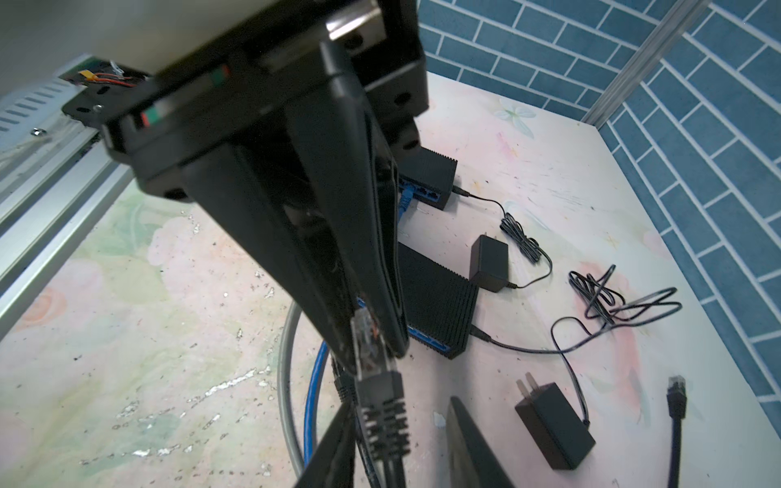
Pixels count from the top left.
To be level with the plug seen at (365, 342), the gripper must still advance 0.9 centimetres.
The side offset from the fingertips to the boot seen at (382, 423) works out to 0.3 centimetres left.
In the pointing direction, the distance still to close between the jaws and the black finned switch seen at (439, 299) is 14.3 centimetres.
From the hand camera's perspective, the plug seen at (365, 342) is offset from the gripper centerline by 2.1 centimetres up.
With respect to the gripper tips, the lateral displacement of the plug seen at (365, 342) is 1.0 centimetres left.
